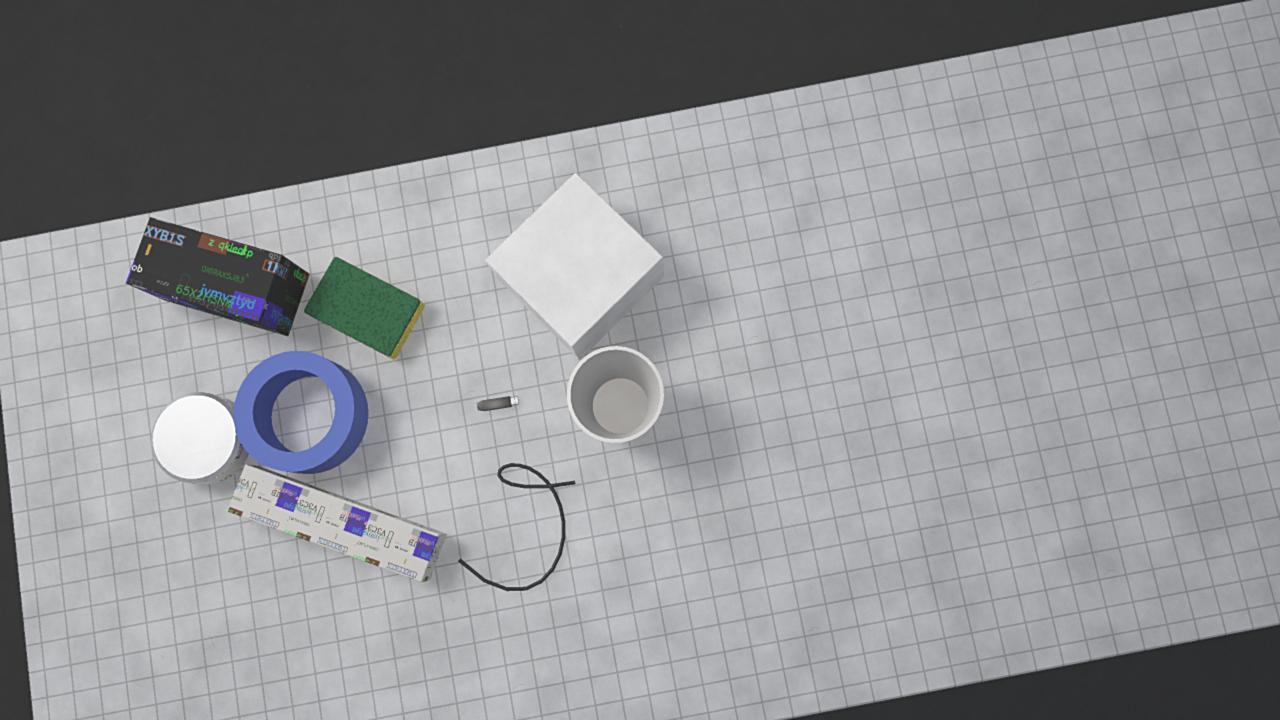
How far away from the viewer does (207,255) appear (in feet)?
3.253

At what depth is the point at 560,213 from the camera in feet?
3.227

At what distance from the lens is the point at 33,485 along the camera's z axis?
3.427 ft

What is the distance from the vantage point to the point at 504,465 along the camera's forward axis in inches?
40.57

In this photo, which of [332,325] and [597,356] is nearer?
[597,356]

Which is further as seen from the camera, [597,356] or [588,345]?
[588,345]

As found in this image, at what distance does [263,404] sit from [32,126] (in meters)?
1.101

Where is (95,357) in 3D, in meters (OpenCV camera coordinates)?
(-0.529, -0.002, 1.061)

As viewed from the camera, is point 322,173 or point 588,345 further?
point 322,173

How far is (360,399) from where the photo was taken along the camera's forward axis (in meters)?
1.024

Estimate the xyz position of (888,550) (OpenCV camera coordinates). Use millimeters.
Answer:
(230, 177, 1012)

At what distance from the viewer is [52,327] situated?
1067 mm

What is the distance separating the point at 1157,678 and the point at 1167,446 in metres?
0.771

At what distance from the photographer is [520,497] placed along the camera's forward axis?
102.9 centimetres

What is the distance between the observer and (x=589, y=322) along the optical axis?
38.11 inches

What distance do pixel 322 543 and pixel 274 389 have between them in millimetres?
156

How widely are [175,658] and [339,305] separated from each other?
0.362m
